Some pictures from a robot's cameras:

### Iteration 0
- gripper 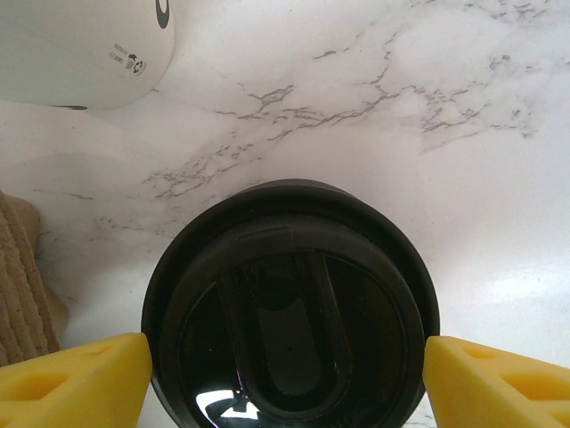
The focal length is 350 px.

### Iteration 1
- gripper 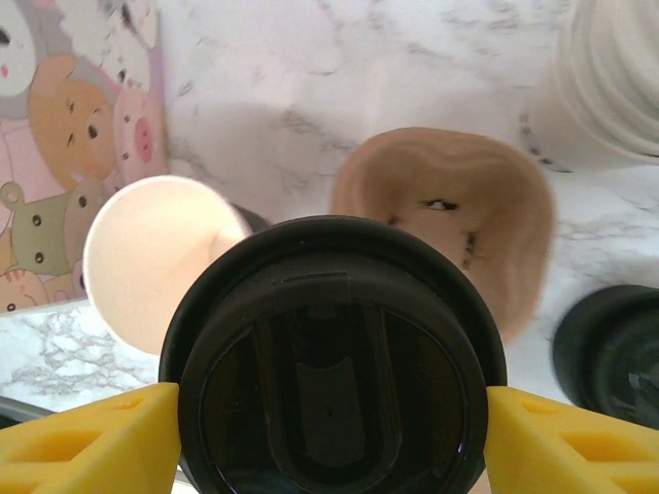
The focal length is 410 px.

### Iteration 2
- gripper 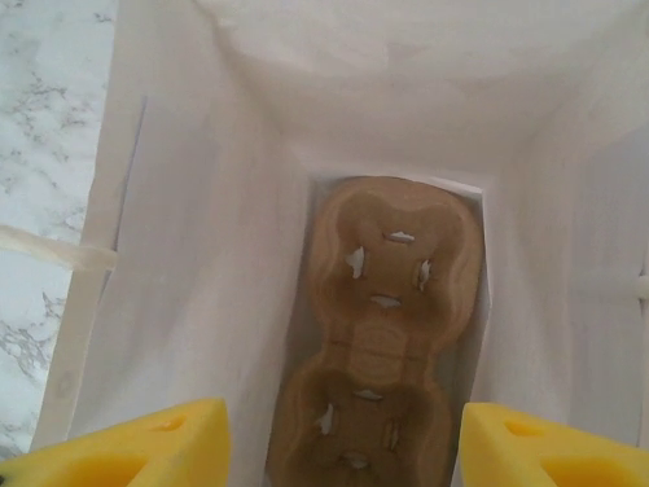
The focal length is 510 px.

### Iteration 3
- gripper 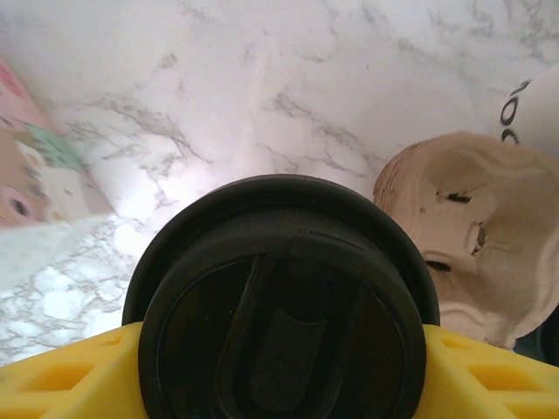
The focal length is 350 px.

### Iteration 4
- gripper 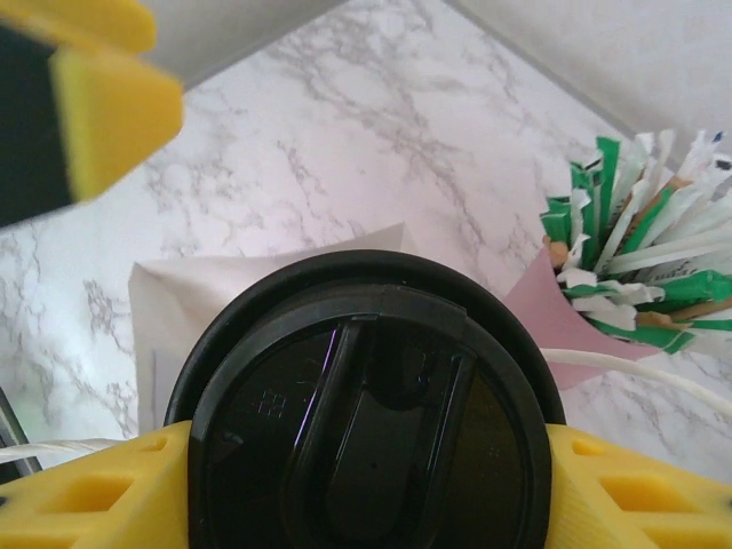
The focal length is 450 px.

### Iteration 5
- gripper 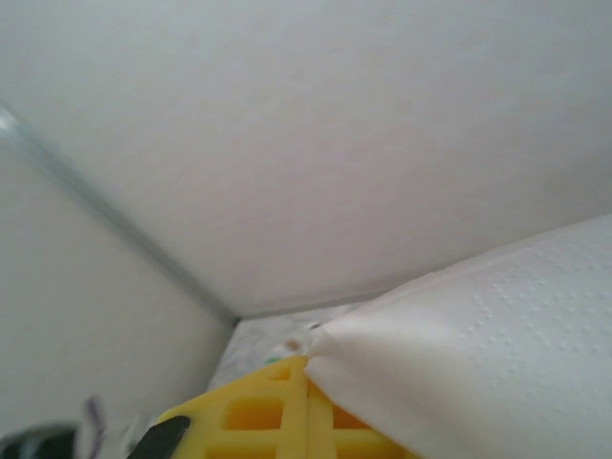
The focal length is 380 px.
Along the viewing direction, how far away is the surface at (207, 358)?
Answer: 97.9 cm
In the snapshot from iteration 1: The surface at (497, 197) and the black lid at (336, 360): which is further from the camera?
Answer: the surface at (497, 197)
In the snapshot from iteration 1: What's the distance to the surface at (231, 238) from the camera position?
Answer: 29.5 cm
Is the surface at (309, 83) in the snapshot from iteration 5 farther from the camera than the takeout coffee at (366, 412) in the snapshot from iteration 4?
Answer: yes
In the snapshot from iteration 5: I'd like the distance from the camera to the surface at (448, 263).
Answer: 66.8 cm
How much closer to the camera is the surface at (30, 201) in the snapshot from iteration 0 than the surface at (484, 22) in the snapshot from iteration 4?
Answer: 47.5 cm
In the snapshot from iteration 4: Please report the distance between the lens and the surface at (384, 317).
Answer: 7.8 cm
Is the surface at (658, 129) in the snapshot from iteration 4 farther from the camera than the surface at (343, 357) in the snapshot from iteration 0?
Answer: yes
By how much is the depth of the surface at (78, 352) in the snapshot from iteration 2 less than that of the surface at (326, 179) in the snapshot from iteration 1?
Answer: 17.6 cm
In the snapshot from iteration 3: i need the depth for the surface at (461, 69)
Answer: 24.9 cm
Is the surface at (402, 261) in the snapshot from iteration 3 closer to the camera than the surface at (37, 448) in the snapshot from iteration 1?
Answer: no
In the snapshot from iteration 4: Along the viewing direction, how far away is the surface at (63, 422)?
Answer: 41.5 cm
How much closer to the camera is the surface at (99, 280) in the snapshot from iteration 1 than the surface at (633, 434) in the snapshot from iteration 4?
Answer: 20.6 cm
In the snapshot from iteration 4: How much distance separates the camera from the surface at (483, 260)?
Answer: 47.9 cm
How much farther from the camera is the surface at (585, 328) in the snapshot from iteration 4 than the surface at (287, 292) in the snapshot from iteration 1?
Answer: 20.8 cm
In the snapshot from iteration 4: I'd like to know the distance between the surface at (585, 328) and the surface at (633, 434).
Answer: 19.0 cm
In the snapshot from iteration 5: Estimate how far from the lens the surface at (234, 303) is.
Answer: 101.2 cm
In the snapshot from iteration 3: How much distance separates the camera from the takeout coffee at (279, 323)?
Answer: 7.7 cm
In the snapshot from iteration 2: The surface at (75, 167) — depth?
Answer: 40.6 cm
